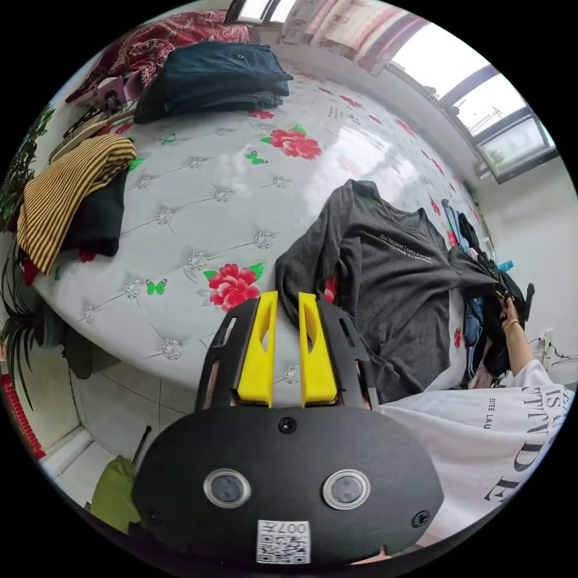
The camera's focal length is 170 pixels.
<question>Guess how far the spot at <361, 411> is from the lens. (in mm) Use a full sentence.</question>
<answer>The spot at <361, 411> appears at a camera distance of 49 mm.</answer>
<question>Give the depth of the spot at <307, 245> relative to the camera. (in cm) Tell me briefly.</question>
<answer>The spot at <307, 245> sits 28.6 cm from the camera.</answer>
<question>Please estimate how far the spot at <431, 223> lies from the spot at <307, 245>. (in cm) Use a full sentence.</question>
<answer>In the real scene, the spot at <431, 223> and the spot at <307, 245> are separated by 52.4 cm, point to point.</answer>
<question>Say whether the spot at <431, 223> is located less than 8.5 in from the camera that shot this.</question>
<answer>No</answer>
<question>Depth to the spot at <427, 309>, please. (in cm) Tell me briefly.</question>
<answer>The spot at <427, 309> is at a depth of 36.2 cm.</answer>
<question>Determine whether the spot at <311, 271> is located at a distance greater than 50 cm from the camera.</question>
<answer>No</answer>
